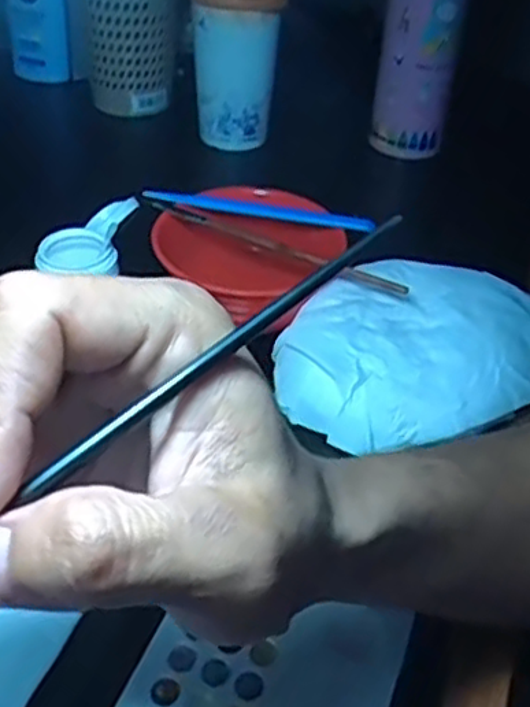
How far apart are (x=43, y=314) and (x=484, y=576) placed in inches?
7.42

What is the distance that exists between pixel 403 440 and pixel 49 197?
0.610 m

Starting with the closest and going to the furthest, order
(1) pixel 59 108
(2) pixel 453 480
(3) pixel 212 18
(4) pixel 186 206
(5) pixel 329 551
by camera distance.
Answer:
(5) pixel 329 551, (2) pixel 453 480, (4) pixel 186 206, (3) pixel 212 18, (1) pixel 59 108

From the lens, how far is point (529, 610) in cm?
31.5

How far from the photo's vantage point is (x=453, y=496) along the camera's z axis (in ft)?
0.878

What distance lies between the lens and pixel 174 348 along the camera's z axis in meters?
0.197

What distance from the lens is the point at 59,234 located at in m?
0.472

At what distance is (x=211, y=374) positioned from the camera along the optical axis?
0.201 metres

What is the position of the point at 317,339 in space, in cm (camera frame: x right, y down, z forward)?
(2.7, -0.8, 42.9)

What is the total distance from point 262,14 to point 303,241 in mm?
202

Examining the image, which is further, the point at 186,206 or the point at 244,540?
the point at 186,206

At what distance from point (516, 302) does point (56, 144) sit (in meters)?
0.546

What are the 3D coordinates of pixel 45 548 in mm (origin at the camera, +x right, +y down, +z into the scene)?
(-43, 38, 165)

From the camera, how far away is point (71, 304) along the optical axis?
180 millimetres

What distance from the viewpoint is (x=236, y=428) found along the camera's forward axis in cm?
19.9

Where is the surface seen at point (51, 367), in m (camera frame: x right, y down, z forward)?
(-0.046, 0.003, 0.179)

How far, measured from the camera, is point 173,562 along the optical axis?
0.554 feet

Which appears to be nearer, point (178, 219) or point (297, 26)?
point (178, 219)

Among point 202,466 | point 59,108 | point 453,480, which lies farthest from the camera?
point 59,108

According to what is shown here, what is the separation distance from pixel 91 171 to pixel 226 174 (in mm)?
154

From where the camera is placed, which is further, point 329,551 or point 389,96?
point 389,96

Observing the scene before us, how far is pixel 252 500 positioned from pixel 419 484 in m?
0.089

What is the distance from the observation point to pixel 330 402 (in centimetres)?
41.9
